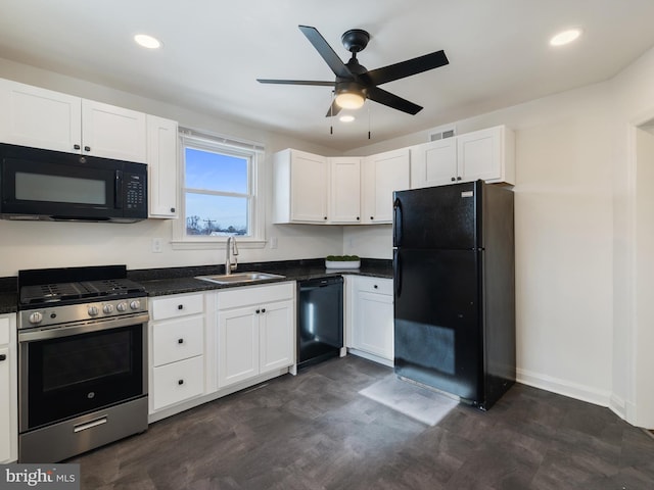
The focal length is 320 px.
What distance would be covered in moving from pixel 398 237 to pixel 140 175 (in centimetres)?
212

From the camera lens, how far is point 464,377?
8.21ft

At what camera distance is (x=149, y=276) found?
277 cm

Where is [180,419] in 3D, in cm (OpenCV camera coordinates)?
(-106, 126, 234)

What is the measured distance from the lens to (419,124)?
344 centimetres

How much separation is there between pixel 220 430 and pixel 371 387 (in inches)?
50.1

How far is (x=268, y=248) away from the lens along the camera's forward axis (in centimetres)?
368

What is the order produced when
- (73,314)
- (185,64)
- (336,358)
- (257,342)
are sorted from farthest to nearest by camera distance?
(336,358) → (257,342) → (185,64) → (73,314)

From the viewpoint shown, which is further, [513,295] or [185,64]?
[513,295]

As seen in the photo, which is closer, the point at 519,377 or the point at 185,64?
the point at 185,64

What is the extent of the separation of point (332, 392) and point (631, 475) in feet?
6.15

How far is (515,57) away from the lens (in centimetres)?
217

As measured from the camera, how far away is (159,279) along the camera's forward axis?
2.82 meters

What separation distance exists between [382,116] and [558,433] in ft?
9.53

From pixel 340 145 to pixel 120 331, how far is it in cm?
326

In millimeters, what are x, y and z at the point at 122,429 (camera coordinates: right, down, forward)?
(-1301, 1171, 2062)

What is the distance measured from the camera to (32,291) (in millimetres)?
2035

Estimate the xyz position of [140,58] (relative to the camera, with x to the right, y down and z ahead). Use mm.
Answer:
(-1254, -1254, 2184)

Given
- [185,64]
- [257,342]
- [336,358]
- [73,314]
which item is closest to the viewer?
[73,314]

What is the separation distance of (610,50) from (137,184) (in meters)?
3.30

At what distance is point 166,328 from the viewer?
7.41 ft

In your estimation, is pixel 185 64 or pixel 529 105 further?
pixel 529 105

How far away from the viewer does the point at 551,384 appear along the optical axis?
2756 millimetres
